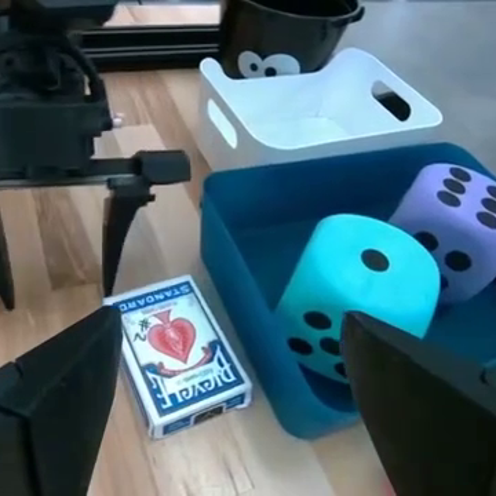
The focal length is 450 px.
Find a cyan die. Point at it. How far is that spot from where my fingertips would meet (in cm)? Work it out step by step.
Where the fingertips would meet: pixel (234, 327), depth ≈ 10.9 cm
Cyan die: pixel (365, 270), depth ≈ 26.1 cm
Ahead = object depth - fingertip depth = 26.1 - 10.9 = 15.2 cm
Right of the fingertips ≈ 9.1 cm
Down from the fingertips ≈ -0.7 cm
Total distance = √(ahead² + right² + down²) = √(15.2² + 9.1² + (-0.7)²) = 17.7 cm
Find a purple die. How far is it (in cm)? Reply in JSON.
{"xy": [460, 212], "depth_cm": 30.6}
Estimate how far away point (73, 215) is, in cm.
37.2
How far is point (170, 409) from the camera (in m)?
0.26
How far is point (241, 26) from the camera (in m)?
0.45
